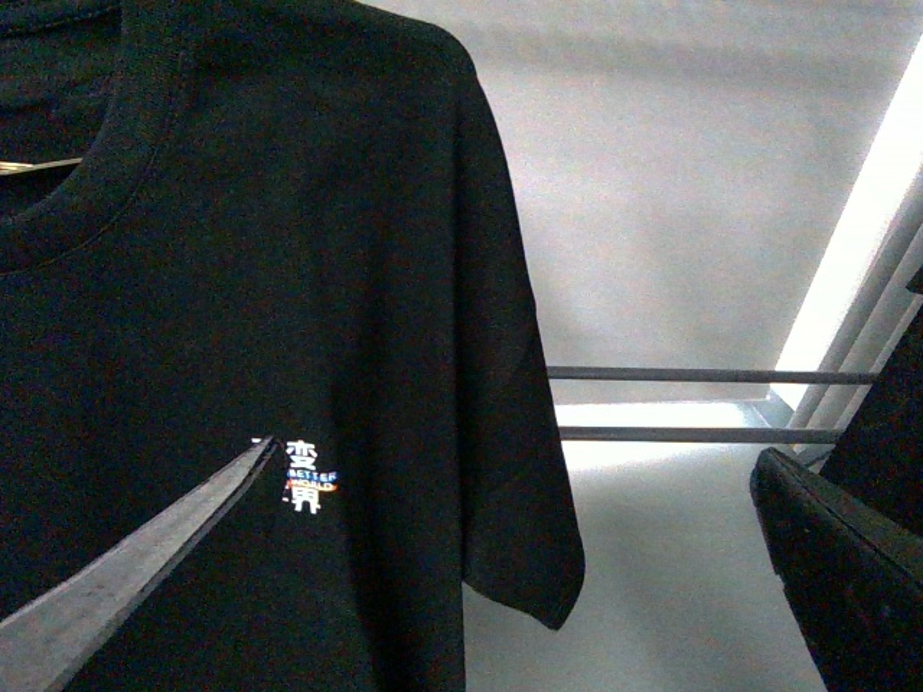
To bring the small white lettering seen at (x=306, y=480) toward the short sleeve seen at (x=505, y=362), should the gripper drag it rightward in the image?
yes

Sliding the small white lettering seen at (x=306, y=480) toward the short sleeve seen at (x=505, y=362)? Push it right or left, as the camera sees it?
right

